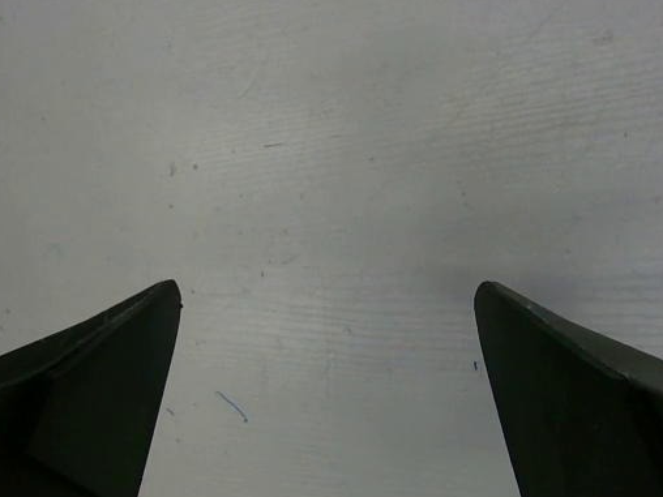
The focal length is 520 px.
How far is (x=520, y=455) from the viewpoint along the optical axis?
0.385 ft

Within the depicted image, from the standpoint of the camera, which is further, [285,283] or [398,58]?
[285,283]

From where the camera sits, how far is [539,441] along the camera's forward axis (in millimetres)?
106

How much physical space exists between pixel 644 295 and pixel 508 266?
0.173ft

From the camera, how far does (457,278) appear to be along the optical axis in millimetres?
230

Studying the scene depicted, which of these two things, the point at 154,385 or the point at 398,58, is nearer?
the point at 154,385

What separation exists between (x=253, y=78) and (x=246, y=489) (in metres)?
0.223

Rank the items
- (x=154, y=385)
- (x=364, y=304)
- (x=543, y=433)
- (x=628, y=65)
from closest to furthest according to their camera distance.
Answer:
(x=543, y=433) < (x=154, y=385) < (x=628, y=65) < (x=364, y=304)

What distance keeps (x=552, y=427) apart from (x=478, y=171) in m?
0.140

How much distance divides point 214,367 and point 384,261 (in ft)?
0.384

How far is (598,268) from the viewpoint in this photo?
20.8 centimetres

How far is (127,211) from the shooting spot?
29.5 cm

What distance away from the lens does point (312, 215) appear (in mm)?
252

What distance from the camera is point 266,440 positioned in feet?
0.922

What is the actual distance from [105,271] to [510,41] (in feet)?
0.832

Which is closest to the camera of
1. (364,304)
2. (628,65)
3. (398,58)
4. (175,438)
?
(628,65)

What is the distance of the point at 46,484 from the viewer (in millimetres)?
81

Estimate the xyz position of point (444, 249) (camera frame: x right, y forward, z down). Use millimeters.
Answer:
(51, 230, 0)

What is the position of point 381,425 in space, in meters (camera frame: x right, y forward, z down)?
(0.025, 0.254, 0.087)

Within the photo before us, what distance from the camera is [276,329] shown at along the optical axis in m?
0.269

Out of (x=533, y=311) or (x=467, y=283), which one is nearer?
(x=533, y=311)

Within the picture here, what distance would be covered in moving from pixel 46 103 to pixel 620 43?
308mm

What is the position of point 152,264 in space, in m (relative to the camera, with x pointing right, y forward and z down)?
(-0.103, 0.294, 0.009)
